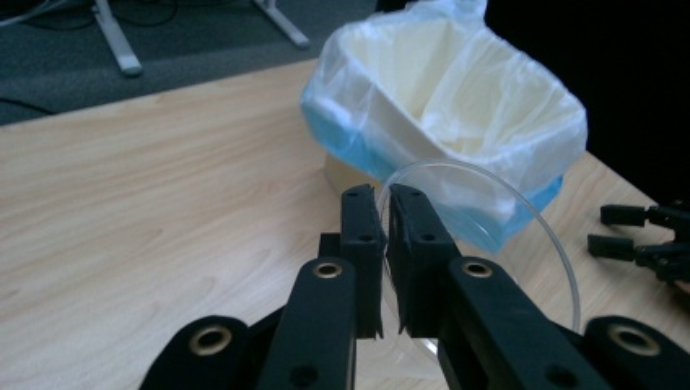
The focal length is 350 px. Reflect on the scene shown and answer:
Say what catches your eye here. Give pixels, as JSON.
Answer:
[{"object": "thin transparent wall", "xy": [489, 212]}]

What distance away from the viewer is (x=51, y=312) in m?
0.24

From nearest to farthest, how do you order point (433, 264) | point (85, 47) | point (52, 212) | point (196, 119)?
point (433, 264)
point (52, 212)
point (196, 119)
point (85, 47)

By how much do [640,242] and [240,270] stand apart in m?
0.44

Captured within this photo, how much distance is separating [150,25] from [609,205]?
1784 millimetres

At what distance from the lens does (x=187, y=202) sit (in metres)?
0.32

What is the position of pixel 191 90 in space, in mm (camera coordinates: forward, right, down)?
(409, -179, -123)

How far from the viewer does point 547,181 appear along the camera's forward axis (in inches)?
11.31

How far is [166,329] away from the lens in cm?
25.3

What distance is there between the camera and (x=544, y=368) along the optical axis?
0.155ft

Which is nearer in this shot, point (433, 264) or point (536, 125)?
point (433, 264)

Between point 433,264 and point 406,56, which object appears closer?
point 433,264

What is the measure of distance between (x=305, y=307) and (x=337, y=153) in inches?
7.38

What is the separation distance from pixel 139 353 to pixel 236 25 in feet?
5.69

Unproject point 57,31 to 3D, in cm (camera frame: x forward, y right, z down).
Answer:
(138.8, -113.8, -64.9)

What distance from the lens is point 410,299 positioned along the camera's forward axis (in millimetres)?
81

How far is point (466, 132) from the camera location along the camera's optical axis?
361mm

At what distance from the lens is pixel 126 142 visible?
0.35m
